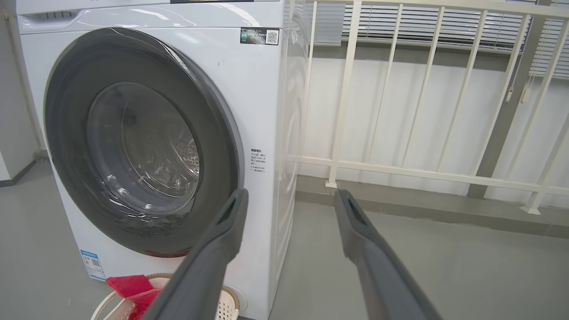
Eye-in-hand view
As far as I can tell, the spot at [73, 128] is 48 cm from the camera.
The segment joining the spot at [518, 257] and the spot at [73, 128] has a length of 169 cm.
Taking depth into account, the spot at [489, 302] and the spot at [451, 18] are 127 cm apart.
The distance from the camera to the spot at [283, 281] is 76 cm.
As for the spot at [398, 178] and the spot at [518, 257], the farther away is the spot at [398, 178].
The spot at [454, 285] appears at a camera distance of 78 cm.
As far as I can tell, the spot at [451, 18] is 103 cm from the camera.
